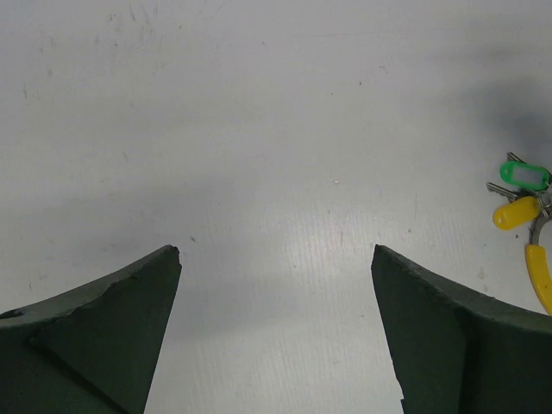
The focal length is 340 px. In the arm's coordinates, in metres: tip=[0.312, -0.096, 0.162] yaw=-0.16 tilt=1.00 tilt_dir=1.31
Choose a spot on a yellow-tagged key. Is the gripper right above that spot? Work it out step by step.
Yellow-tagged key: at (520, 211)
Spot straight below the gripper: (254, 250)
Offset right in the picture ≈ 0.255 m
Offset up in the picture ≈ 0.038 m
Picture right, in the arm's axes = (cos(yaw), sin(yaw)) = (cos(-0.16), sin(-0.16)) = (0.987, -0.159)
Picture up, in the arm's axes = (-sin(yaw), cos(yaw)) = (0.159, 0.987)
Move = offset right * picture right + offset up * picture up = 0.255 * (0.987, -0.159) + 0.038 * (0.159, 0.987) = (0.258, -0.003) m
New position = tip + move = (0.312, -0.096) + (0.258, -0.003) = (0.570, -0.099) m
Length of the move = sqrt(0.258^2 + (-0.003)^2) = 0.258 m
Lined up (within 0.02 m)? 0.258 >= 0.02, so no
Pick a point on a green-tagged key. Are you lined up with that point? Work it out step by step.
Green-tagged key: at (526, 176)
Spot straight below the gripper: (254, 250)
Offset right in the picture ≈ 0.264 m
Offset up in the picture ≈ 0.073 m
Picture right, in the arm's axes = (cos(yaw), sin(yaw)) = (cos(-0.16), sin(-0.16)) = (0.987, -0.159)
Picture up, in the arm's axes = (-sin(yaw), cos(yaw)) = (0.159, 0.987)
Move = offset right * picture right + offset up * picture up = 0.264 * (0.987, -0.159) + 0.073 * (0.159, 0.987) = (0.272, 0.030) m
New position = tip + move = (0.312, -0.096) + (0.272, 0.030) = (0.584, -0.066) m
Length of the move = sqrt(0.272^2 + 0.030^2) = 0.274 m
Lined up (within 0.02 m)? 0.274 >= 0.02, so no
